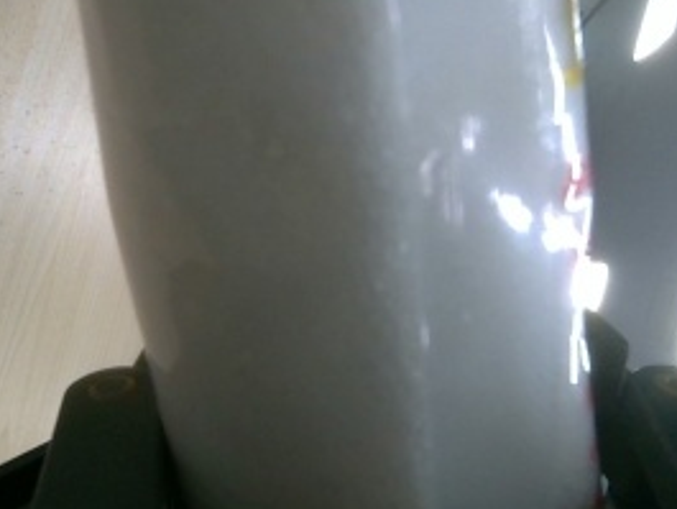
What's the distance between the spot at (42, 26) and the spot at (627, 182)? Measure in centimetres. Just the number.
252.6
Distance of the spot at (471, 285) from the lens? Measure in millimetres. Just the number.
62
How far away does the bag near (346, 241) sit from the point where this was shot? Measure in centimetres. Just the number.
5.8
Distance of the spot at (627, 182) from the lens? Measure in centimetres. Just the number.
236.3
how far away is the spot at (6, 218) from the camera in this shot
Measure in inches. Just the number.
9.0
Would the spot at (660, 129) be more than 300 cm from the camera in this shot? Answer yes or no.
No
